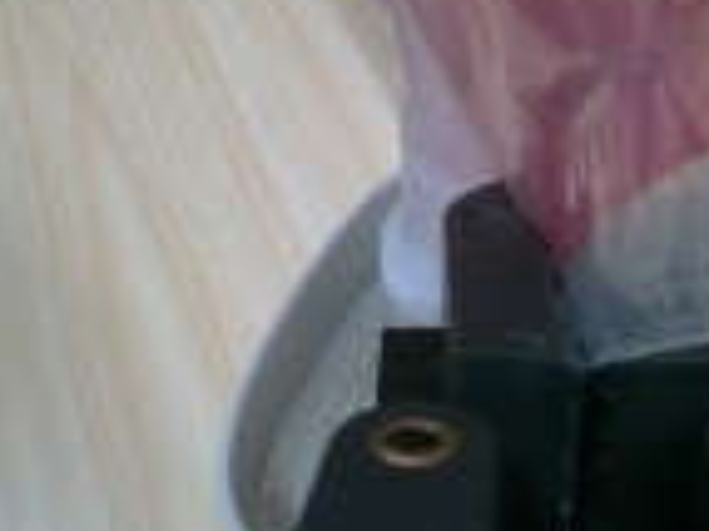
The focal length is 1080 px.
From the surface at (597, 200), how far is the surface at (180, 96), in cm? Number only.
23.5
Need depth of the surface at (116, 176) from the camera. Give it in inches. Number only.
11.6
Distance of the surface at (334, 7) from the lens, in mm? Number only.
327
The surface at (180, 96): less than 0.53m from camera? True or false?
true
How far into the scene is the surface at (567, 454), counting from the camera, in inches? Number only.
3.2
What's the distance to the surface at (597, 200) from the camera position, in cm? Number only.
9.0
